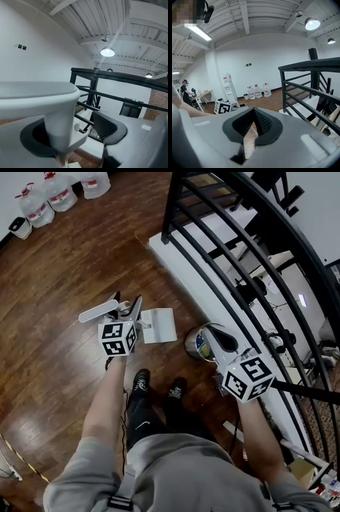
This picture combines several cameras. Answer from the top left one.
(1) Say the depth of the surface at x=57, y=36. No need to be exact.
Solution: 1.6 metres
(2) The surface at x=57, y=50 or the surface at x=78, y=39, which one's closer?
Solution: the surface at x=57, y=50
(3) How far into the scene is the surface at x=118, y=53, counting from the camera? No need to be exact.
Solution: 3.3 metres
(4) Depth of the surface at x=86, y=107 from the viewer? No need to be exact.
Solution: 0.7 metres
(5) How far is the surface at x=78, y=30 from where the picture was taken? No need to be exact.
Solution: 2.1 metres
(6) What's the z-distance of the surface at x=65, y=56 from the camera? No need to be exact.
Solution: 2.2 metres
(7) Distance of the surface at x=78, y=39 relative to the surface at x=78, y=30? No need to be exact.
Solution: 0.5 metres
